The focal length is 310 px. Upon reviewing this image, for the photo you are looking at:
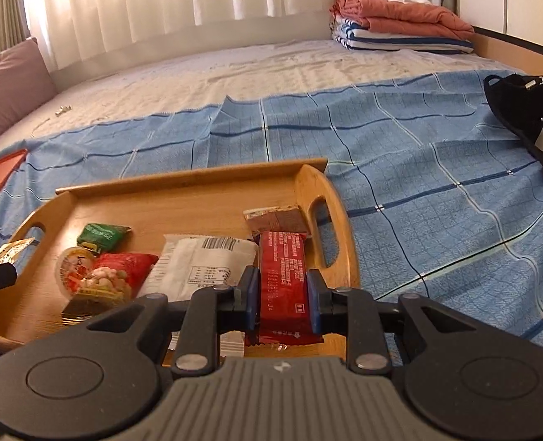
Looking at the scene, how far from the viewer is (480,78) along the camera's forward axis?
55.0 cm

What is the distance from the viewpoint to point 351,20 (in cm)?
99.7

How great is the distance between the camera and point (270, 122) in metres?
0.45

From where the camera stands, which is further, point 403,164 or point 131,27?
point 131,27

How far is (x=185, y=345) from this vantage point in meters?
0.07

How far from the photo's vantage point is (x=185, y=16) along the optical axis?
1.19 m

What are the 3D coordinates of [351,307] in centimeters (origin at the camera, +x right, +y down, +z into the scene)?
(2.3, 2.5, 8.4)

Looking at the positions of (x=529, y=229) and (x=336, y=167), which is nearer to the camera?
(x=529, y=229)

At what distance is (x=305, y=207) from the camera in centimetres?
30.2

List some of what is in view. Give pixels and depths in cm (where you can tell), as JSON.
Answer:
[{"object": "red nut bag", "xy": [121, 273], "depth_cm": 21.9}, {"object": "green packet", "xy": [103, 234], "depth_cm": 27.4}, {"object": "red bar", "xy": [282, 283]}, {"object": "white wrapper", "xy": [203, 262], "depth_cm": 22.9}, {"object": "brown bar", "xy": [276, 219], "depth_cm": 28.4}]

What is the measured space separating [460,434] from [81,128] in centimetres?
85.3

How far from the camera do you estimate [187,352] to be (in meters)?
0.06

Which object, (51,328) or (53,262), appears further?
(53,262)

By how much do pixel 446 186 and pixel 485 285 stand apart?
0.14 m

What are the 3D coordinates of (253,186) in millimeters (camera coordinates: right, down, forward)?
(-21, -38, 352)

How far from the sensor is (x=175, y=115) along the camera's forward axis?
60.6 cm

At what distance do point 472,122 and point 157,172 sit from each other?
0.51 meters

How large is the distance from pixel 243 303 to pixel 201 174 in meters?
0.29
